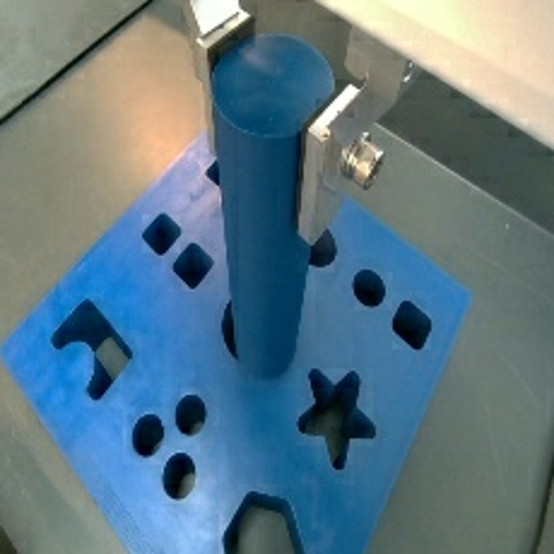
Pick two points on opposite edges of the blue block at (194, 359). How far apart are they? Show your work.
Physical size ≈ 24.1 cm
Edge pixels: (48, 295), (406, 452)
Apparent size = √((406 − 48)² + (452 − 295)²) = 391 px
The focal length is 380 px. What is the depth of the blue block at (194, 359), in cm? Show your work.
Distance from the camera = focal length × physical size ÷ apparent size = 380 × 24.1 ÷ 391 = 23.4 cm
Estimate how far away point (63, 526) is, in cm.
24.4
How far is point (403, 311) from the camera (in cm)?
26.4
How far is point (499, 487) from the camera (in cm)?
25.2
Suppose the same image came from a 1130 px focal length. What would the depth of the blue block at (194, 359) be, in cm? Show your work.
Distance from the camera = focal length × physical size ÷ apparent size = 1130 × 24.1 ÷ 391 = 69.6 cm
